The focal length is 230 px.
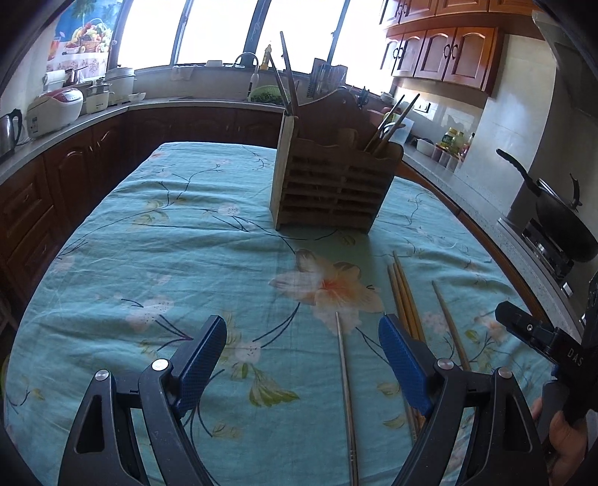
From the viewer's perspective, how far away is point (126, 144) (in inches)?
38.29

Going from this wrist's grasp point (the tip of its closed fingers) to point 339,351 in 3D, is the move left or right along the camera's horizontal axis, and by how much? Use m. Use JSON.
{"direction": "right", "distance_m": 0.032}

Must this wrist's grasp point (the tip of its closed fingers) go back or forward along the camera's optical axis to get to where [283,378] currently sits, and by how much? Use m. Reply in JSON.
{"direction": "forward", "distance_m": 0.022}

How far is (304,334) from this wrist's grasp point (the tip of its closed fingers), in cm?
6.3

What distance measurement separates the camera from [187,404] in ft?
0.20

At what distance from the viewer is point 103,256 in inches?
7.24

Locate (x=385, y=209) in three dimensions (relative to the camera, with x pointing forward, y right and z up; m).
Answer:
(0.413, 0.158, 0.087)

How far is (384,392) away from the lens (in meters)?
0.15

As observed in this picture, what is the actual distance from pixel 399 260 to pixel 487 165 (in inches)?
34.21

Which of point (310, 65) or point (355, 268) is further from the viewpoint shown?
point (310, 65)

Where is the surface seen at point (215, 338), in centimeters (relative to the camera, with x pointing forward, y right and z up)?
(9.7, -3.9, -3.8)

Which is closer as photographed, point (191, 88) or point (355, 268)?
point (355, 268)

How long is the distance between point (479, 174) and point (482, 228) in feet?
1.67

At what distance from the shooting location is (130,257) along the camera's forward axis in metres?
0.20

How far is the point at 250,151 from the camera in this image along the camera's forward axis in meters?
0.49

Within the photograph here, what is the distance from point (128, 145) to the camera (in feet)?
3.23

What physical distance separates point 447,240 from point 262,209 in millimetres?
351

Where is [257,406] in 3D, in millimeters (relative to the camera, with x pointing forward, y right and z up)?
(132, -30, -102)

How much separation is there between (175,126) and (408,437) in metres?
1.47

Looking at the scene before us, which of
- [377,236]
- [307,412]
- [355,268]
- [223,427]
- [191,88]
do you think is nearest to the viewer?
[223,427]

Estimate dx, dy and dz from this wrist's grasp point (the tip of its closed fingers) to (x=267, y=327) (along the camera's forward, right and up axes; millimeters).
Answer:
(52, -28, -24)

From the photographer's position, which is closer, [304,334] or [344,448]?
[344,448]

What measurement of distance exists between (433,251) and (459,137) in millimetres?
1179

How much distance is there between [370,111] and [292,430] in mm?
1898

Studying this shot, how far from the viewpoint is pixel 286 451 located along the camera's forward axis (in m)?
0.11

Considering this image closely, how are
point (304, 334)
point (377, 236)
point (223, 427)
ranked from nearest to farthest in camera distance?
point (223, 427) < point (304, 334) < point (377, 236)

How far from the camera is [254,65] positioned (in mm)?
1250
